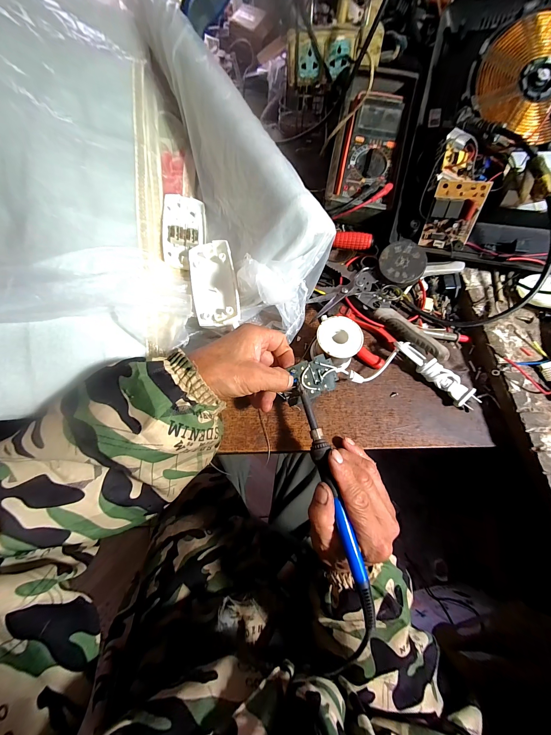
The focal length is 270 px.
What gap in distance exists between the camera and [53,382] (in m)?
0.260

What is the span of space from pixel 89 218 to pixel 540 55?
57.2cm

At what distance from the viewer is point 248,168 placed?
0.994 feet

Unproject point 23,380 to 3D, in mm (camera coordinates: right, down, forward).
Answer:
(-235, 12, 251)

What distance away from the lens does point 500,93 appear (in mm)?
342

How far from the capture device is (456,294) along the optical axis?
370 mm

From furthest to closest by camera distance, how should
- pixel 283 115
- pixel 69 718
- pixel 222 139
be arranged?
pixel 283 115 → pixel 222 139 → pixel 69 718

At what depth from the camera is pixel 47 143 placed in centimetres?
29.6

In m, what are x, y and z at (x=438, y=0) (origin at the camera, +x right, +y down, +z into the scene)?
(0.264, -0.591, 0.435)

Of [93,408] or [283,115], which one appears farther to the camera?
[283,115]

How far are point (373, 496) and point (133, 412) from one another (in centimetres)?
23.0

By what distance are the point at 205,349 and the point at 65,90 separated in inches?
14.64

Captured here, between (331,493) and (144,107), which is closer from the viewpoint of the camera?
(331,493)

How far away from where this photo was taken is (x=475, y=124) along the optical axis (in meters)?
0.323

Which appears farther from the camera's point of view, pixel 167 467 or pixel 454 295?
pixel 454 295

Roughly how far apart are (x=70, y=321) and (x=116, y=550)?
1.052 meters

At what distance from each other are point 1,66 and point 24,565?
1.700 ft

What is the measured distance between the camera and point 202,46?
1.084 ft

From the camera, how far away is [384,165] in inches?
15.64

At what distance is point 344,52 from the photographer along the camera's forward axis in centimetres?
39.0

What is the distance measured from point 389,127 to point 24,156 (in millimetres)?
466

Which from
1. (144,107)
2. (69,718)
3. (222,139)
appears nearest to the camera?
(69,718)

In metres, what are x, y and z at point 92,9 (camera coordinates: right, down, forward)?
(-0.249, -0.486, 0.366)
